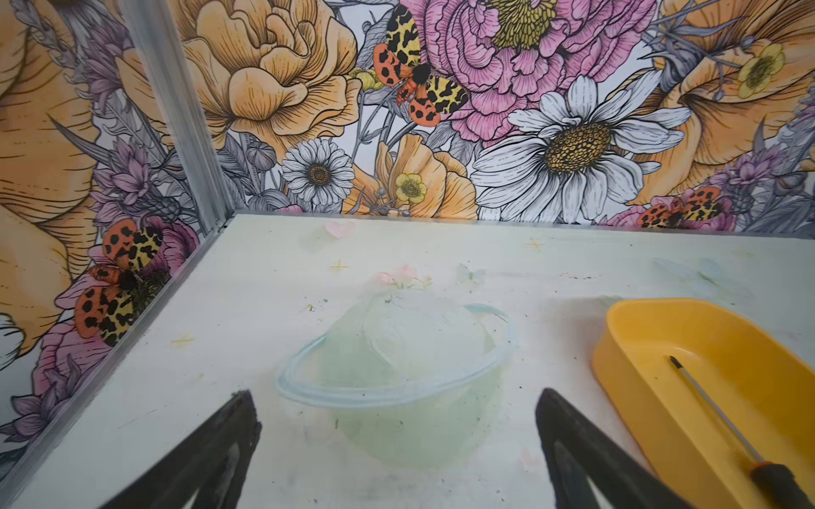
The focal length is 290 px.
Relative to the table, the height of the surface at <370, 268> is 0.0 cm.
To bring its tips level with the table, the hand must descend 18.9 cm.
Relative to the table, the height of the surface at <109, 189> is 11.2 cm.
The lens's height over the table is 28.7 cm.
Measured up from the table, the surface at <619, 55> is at 25.4 cm.
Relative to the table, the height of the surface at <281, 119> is 14.8 cm.
